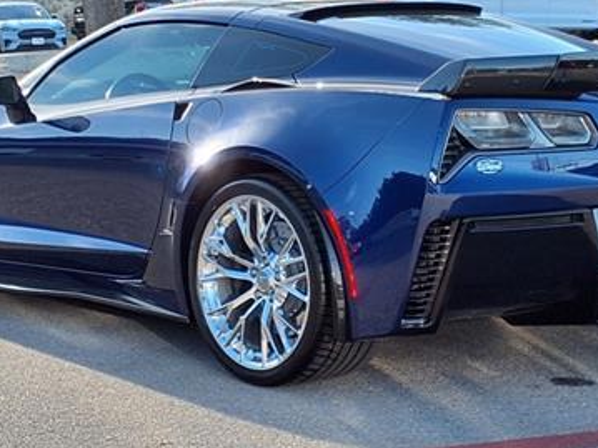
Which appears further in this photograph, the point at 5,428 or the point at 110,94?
the point at 110,94

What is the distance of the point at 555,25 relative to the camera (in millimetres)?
26378

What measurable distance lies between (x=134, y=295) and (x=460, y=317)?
1.47 metres

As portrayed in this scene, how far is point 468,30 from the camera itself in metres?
5.24

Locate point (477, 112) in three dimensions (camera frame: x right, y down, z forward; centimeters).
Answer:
(59, -37, 428)

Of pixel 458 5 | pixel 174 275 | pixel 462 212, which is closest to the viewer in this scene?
pixel 462 212

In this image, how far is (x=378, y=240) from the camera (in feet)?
14.0

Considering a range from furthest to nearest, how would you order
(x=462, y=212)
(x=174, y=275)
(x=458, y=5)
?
(x=458, y=5), (x=174, y=275), (x=462, y=212)

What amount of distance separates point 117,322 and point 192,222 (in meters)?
1.03

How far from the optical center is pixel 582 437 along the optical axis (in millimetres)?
4169

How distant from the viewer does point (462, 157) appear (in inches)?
167

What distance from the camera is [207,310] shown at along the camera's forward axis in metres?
4.92

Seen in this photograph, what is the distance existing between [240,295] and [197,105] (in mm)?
770

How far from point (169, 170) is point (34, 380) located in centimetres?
95

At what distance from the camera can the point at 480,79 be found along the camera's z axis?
4.24 metres

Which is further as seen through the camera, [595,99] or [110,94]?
[110,94]

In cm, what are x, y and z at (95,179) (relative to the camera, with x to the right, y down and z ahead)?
(-84, -19, 534)

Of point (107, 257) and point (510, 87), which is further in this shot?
point (107, 257)

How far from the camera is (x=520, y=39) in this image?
522 centimetres

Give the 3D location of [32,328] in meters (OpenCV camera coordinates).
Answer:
(-1.17, 0.46, 5.73)

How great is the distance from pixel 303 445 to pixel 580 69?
1563 mm

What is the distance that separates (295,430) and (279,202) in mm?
793

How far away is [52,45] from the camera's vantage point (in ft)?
116
